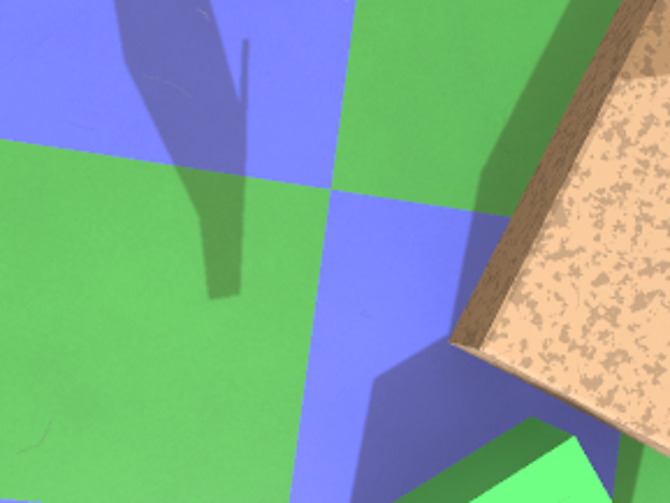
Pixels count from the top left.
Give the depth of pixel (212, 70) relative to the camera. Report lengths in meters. 0.161 m.
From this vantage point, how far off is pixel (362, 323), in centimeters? 16.0 cm.
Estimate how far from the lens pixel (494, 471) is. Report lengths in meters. 0.141 m.
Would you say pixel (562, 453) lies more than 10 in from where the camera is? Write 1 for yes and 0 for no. 0
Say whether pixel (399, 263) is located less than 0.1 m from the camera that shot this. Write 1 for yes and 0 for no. 0
